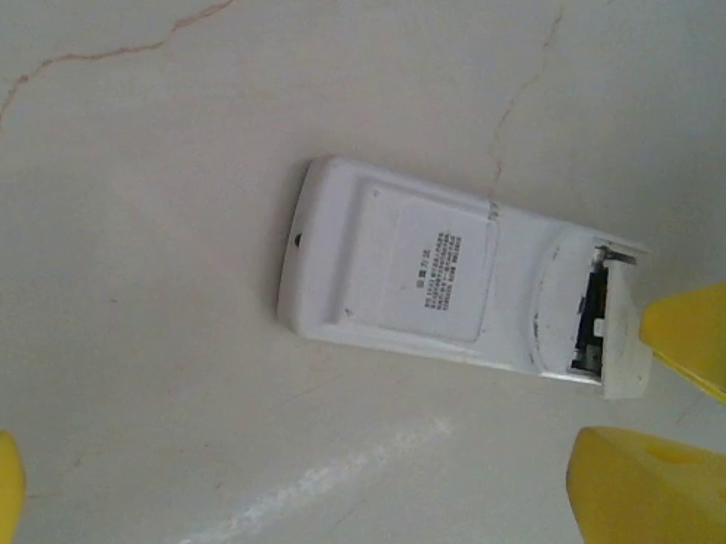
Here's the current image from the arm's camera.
If pixel rows were numbered from the bottom of the photo upward, which of the thin brown crack at (214, 9) or the white scuff at (279, 502) would sit on a lower-numbered row? the white scuff
Trimming the image from the bottom edge upward, which of the thin brown crack at (214, 9) or the white scuff at (279, 502) stays visible longer? the thin brown crack
